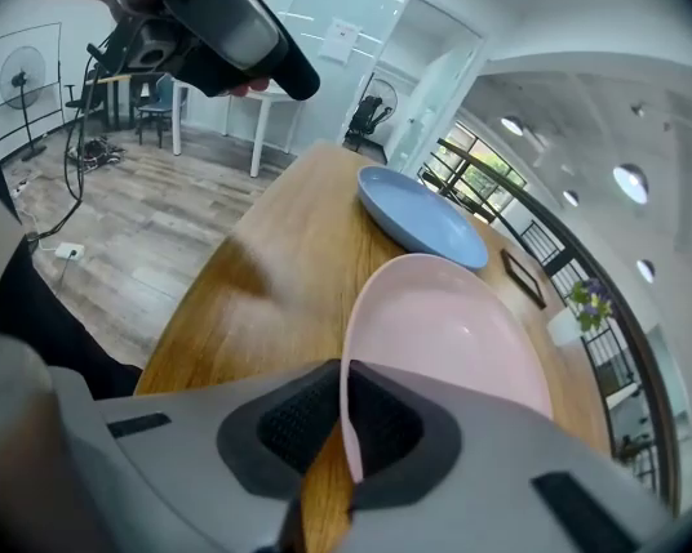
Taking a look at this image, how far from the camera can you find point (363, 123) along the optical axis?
11.106 feet

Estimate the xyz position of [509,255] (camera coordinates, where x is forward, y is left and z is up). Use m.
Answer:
(0.434, -0.437, 0.052)

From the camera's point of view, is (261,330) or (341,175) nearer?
(261,330)

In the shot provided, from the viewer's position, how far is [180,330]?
0.304 feet

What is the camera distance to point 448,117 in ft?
5.687

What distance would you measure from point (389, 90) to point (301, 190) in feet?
15.521

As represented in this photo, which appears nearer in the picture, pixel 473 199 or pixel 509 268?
pixel 509 268

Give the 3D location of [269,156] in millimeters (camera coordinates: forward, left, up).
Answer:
(1977, 901, 1404)

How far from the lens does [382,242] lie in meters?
0.229

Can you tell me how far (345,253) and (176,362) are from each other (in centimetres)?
15.9

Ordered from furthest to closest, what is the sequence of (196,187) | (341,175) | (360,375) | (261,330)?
(196,187) → (341,175) → (261,330) → (360,375)

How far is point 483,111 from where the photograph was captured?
9.682ft

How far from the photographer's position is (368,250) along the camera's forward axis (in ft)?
0.686

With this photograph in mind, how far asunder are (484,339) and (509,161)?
6.008m

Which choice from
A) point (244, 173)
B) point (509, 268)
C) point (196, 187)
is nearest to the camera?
point (509, 268)

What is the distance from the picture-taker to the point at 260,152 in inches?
57.09

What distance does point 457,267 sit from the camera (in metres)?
0.188

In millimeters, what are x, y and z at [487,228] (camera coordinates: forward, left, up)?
(533, -449, 149)

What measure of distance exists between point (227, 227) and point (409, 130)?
300.7 cm

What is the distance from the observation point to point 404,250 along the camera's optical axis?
23.7cm

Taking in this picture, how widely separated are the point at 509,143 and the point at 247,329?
594.6cm

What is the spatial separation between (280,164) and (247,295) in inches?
90.90
